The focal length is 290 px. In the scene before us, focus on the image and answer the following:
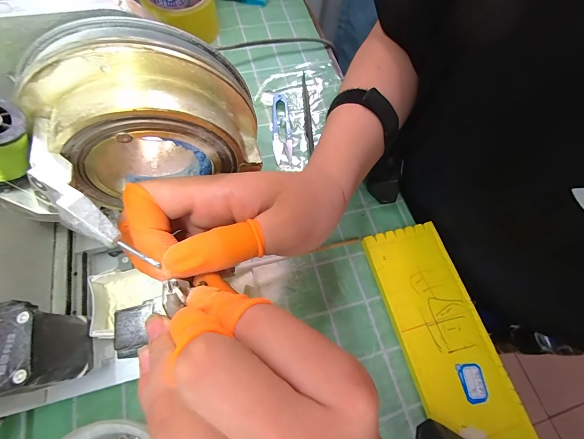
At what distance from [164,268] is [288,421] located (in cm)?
8.8

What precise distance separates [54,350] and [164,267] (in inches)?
4.17

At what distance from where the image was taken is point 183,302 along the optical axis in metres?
0.140

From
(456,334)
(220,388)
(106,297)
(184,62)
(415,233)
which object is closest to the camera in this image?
(220,388)

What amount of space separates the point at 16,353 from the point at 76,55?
0.519 feet

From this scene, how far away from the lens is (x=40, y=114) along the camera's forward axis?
0.135m

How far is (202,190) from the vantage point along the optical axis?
0.154m

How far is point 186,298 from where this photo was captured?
0.460 ft

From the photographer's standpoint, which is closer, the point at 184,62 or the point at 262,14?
the point at 184,62

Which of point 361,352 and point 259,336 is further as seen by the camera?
point 361,352

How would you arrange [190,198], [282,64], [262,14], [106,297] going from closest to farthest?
[190,198]
[106,297]
[282,64]
[262,14]

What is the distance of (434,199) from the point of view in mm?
316

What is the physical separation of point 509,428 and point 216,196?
0.995 ft

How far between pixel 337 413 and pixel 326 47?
1.539 ft

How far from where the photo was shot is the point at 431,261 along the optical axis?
0.964 ft

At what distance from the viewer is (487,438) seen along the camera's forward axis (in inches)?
9.30

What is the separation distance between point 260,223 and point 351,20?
0.654 m

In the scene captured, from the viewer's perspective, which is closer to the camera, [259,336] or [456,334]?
[259,336]

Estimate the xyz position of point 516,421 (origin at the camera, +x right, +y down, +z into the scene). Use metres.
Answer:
(0.190, 0.171, 0.242)

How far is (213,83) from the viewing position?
0.144 meters

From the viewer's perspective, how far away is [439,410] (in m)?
0.242

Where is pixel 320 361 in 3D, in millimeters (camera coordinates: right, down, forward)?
(10, 51, 103)

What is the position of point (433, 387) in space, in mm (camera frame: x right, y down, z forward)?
(123, 146, 249)
